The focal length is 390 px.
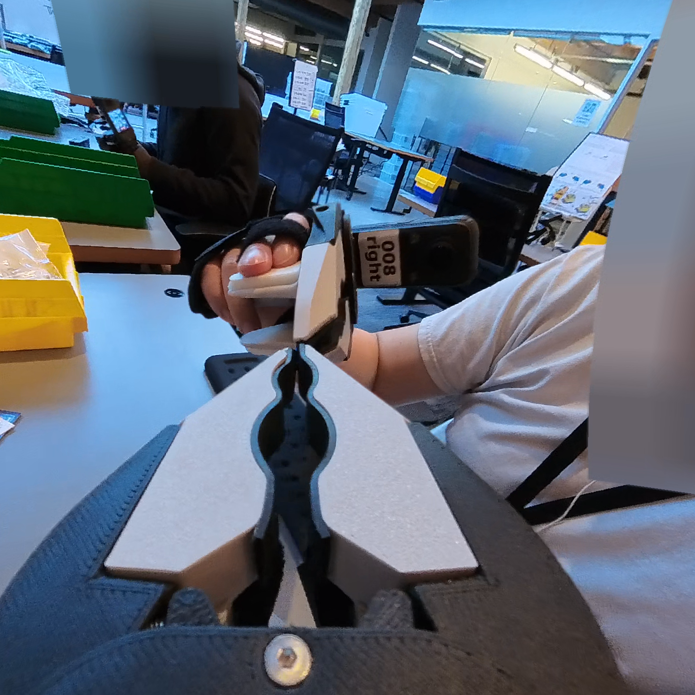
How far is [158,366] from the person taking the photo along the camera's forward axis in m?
0.511

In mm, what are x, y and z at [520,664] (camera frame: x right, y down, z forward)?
(23, 43, 52)

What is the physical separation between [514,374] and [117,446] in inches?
16.27

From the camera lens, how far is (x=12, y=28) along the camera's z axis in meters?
2.609

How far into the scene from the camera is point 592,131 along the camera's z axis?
508.4cm

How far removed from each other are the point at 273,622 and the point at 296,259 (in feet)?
0.923

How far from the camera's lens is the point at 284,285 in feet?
0.626

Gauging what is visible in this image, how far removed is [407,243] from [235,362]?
33.7 cm

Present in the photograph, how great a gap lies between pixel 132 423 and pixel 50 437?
7.9 centimetres

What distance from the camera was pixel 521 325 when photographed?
41.7cm

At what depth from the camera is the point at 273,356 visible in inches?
4.84

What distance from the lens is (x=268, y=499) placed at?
0.073 m

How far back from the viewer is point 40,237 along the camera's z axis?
1.844ft

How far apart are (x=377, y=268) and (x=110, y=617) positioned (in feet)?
0.887

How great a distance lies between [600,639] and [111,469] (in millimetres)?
411

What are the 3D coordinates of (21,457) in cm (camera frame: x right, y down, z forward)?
(-31.4, 10.5, 33.5)

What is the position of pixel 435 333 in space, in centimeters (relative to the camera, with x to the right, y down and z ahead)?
(9.9, -1.4, 47.5)

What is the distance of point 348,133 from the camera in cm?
525.7
